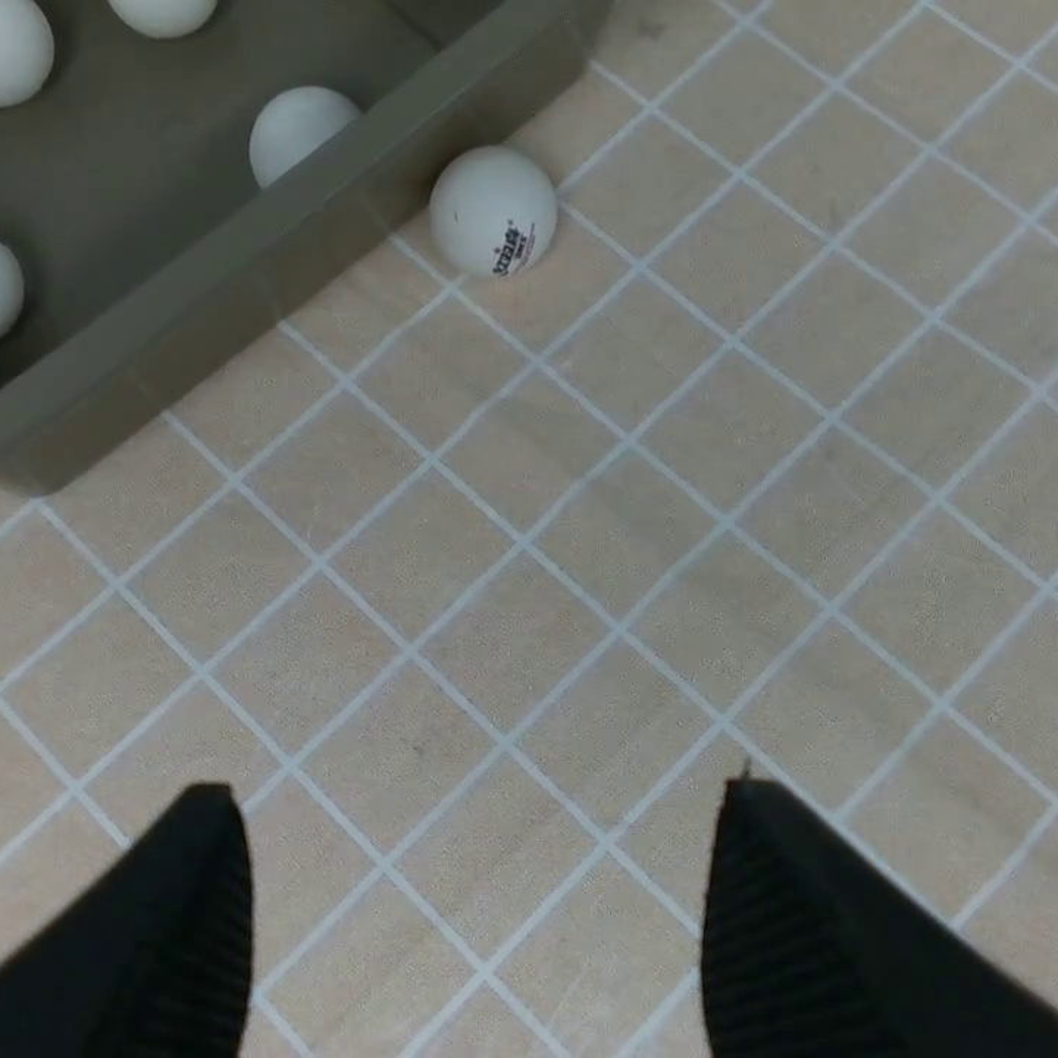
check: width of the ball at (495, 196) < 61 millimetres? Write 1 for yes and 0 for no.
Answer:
1
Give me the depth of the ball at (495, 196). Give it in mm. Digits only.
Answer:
401
